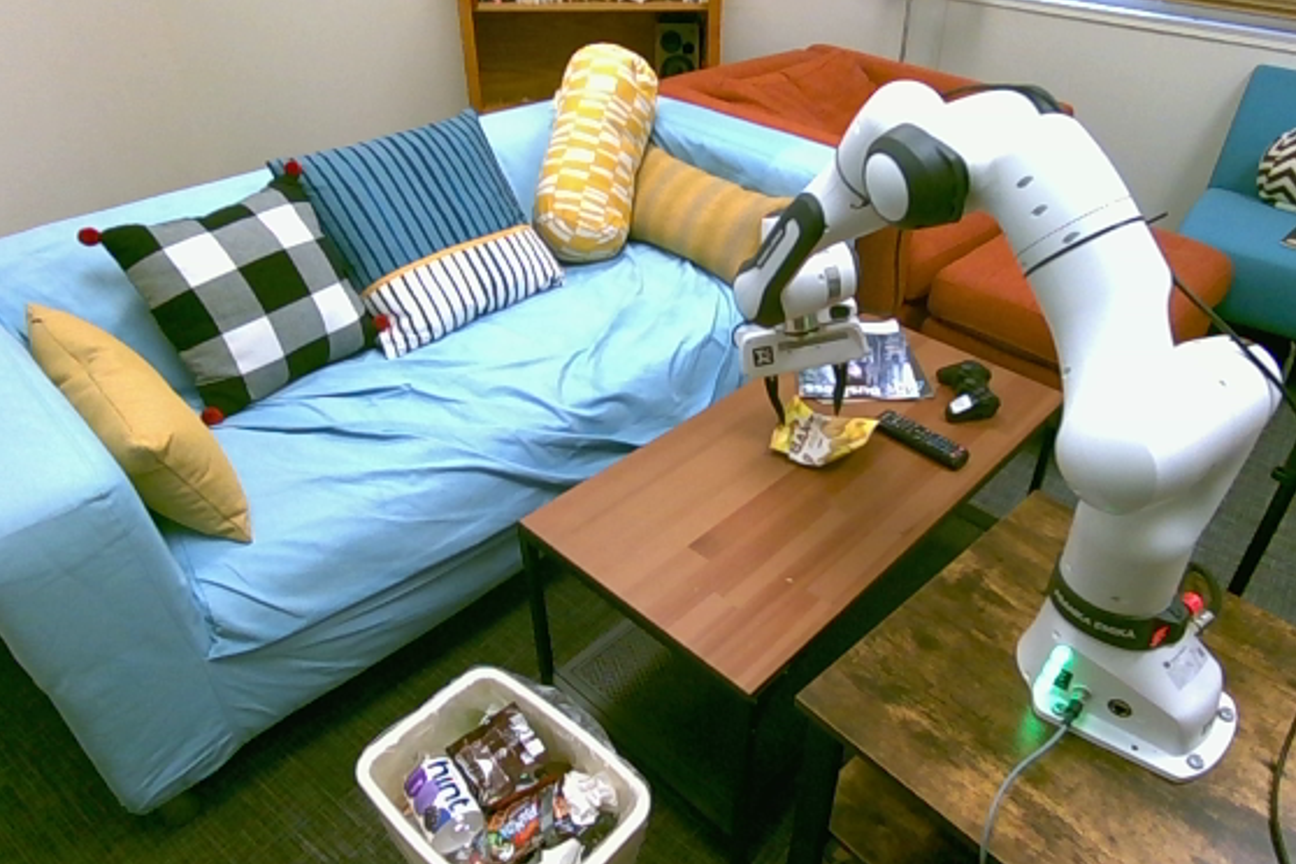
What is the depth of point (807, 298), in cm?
124.6
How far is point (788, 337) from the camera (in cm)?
140.5
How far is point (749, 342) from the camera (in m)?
1.411
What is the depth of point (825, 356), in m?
1.429
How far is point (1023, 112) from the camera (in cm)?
88.6
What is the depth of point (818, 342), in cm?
142.0
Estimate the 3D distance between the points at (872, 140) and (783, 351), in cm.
47.2
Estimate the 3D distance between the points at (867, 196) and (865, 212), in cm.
2.4
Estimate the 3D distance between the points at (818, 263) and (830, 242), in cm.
14.0
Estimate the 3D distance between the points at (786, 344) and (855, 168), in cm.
42.0
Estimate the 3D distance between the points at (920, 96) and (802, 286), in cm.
33.3
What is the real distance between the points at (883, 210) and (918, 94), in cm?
14.0
